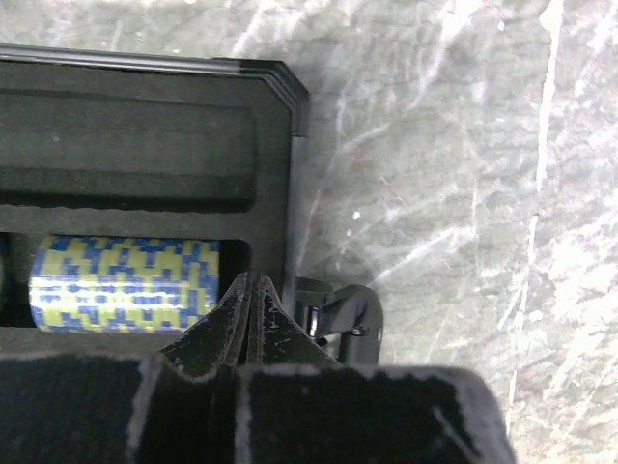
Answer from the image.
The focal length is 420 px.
The scene depth at the open black plastic briefcase near column 286, row 174 is 161mm.
Between the point at column 467, row 63 and the point at column 560, row 237, the object deeper in the scene is the point at column 560, row 237.
The camera is separated from the point at column 617, row 252 by 255mm.
